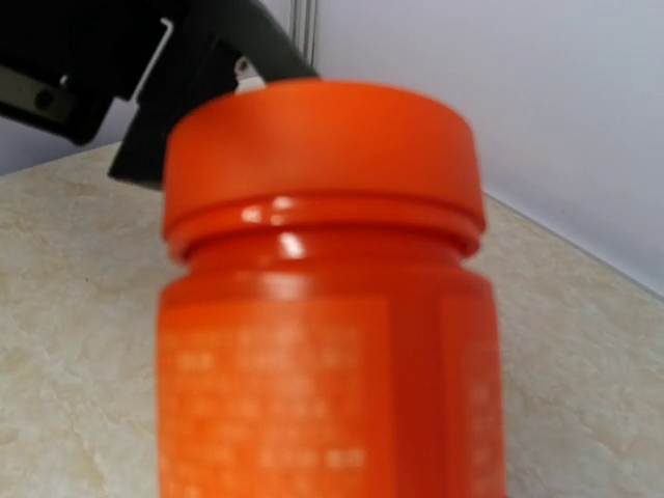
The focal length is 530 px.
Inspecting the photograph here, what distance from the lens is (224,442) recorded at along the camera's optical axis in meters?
0.058

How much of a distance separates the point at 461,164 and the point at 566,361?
0.416 meters

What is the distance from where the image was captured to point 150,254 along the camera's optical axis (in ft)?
1.633

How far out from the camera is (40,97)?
13.4cm

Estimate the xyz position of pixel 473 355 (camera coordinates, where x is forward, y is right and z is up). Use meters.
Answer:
(0.065, 0.019, -0.013)

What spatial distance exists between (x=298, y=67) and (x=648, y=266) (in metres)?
0.555

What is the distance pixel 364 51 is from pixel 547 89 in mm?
307

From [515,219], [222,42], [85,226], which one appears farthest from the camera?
[515,219]

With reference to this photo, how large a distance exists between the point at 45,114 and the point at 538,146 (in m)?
0.578

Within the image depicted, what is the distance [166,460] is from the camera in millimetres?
66

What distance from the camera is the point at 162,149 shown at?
0.459ft

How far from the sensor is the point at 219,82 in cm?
14.3

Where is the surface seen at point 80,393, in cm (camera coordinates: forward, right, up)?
(36.1, -18.1, -10.6)

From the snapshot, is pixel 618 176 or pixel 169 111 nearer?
pixel 169 111

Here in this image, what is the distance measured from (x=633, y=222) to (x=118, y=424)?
54.2 cm

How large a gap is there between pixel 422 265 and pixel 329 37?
0.833 metres

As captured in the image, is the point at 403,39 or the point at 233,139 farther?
the point at 403,39

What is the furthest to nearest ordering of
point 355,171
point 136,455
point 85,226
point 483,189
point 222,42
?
point 483,189 → point 85,226 → point 136,455 → point 222,42 → point 355,171

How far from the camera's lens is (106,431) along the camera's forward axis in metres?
0.339

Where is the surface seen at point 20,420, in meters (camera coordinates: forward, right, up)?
(0.335, -0.218, -0.122)

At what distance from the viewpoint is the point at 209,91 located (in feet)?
0.467

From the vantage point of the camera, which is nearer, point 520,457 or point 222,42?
point 222,42

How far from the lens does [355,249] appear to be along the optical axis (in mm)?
62
